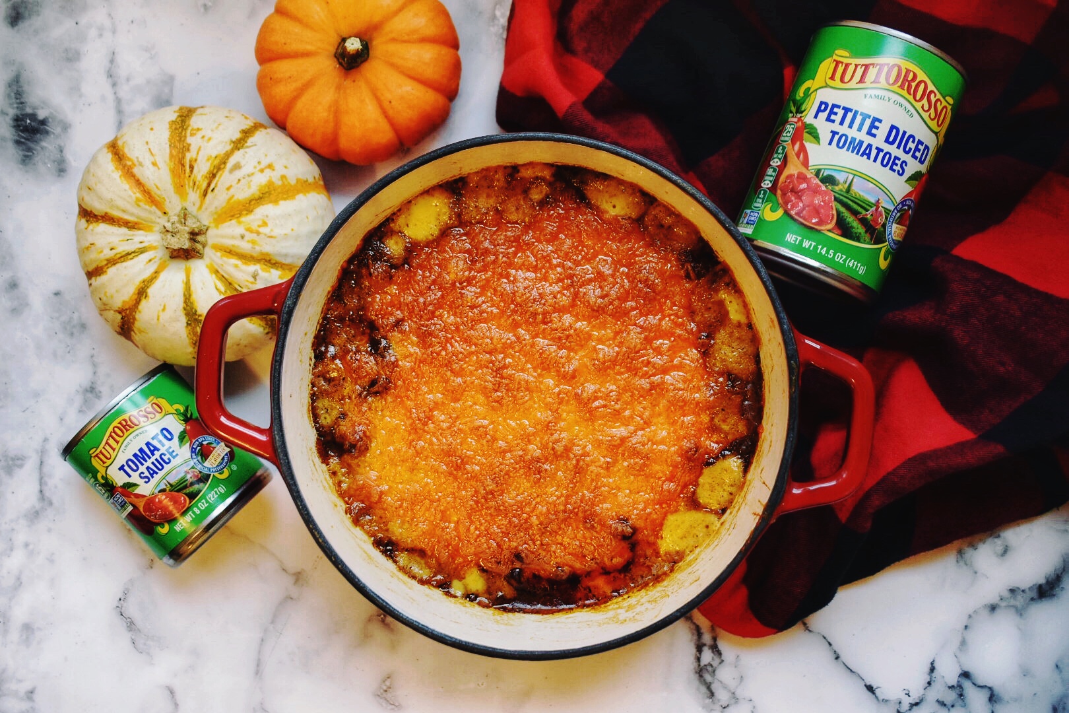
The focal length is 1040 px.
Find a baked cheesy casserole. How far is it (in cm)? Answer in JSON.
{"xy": [534, 388], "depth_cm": 49.2}
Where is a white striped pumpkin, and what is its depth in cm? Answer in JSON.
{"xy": [194, 224], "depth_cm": 48.6}
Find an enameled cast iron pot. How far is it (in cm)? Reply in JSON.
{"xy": [436, 604], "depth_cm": 49.0}
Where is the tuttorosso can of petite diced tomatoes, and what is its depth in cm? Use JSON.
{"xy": [851, 156], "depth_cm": 46.3}
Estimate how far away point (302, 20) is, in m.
0.502
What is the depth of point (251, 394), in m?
0.539
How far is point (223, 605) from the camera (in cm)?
54.1
